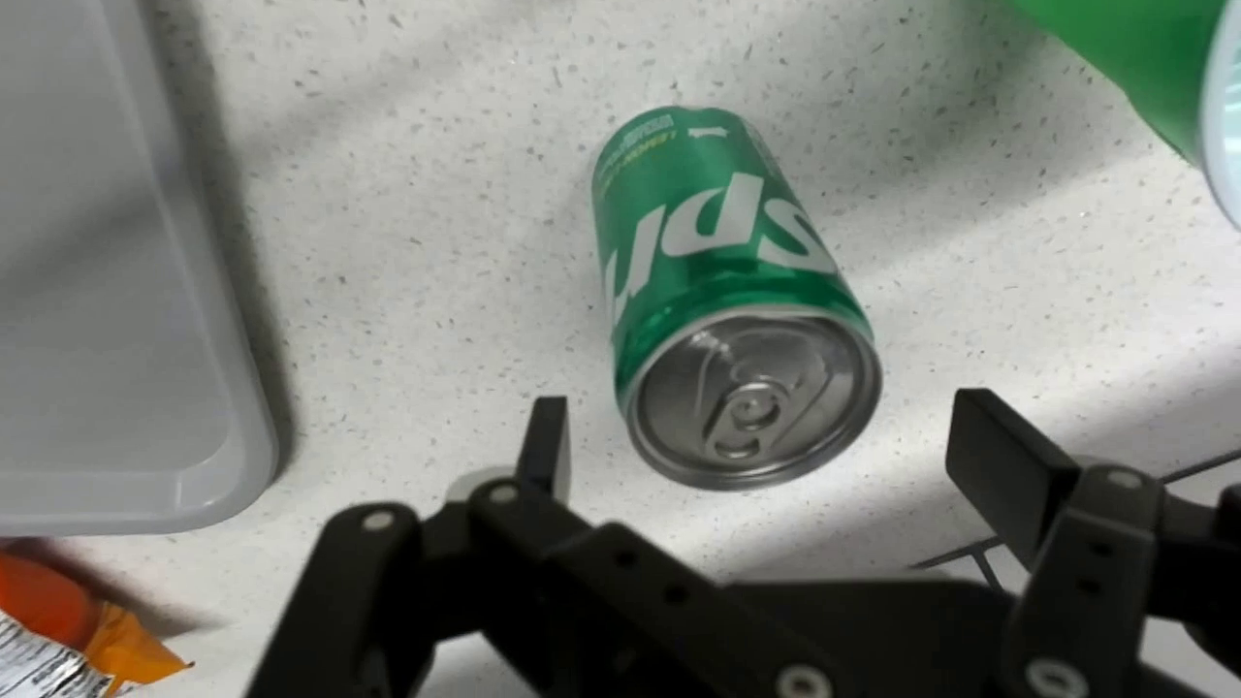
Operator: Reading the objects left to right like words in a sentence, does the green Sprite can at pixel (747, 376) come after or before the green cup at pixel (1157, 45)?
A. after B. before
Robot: B.
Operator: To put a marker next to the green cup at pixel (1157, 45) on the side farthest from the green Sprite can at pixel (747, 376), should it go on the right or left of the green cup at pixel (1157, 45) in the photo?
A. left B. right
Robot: B.
